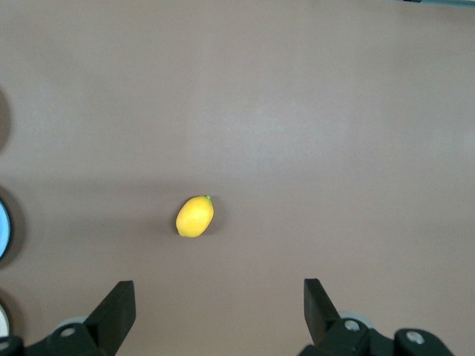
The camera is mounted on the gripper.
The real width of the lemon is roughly 66 millimeters.
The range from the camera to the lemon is 542 millimeters.
